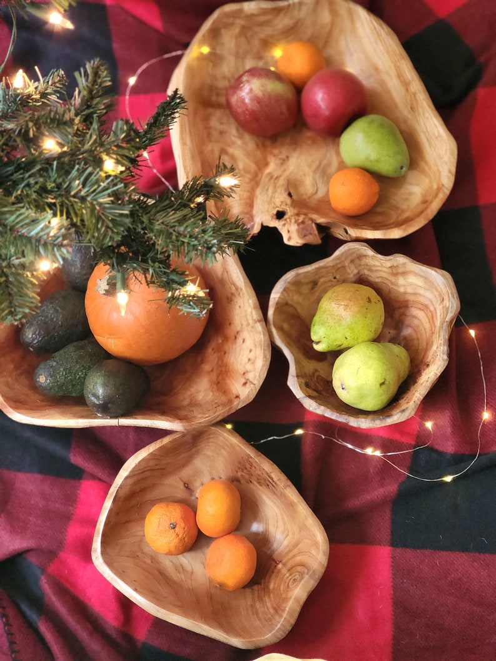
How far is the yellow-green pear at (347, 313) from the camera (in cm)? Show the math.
Edges: (312, 319), (384, 319)
Actual size: about 11.1 cm
Size in pixels = 384 - 312 = 72 px
Focal length: about 490 px
Depth = focal length * actual size / size in pixels = 490 * 11.1 / 72 = 75.5 cm
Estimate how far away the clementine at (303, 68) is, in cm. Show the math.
Edges: (277, 47), (308, 81)
Actual size: about 8.3 cm
Size in pixels = sqrt((308 - 277)^2 + (81 - 47)^2) = 46 px
Depth = focal length * actual size / size in pixels = 490 * 8.3 / 46 = 88.4 cm
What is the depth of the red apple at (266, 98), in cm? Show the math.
Edges: (226, 102), (298, 102)
Actual size: about 12.4 cm
Size in pixels = 298 - 226 = 72 px
Depth = focal length * actual size / size in pixels = 490 * 12.4 / 72 = 84.4 cm
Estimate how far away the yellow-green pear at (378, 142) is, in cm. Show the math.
Edges: (339, 149), (407, 149)
Actual size: about 11.4 cm
Size in pixels = 407 - 339 = 68 px
Depth = focal length * actual size / size in pixels = 490 * 11.4 / 68 = 82.1 cm
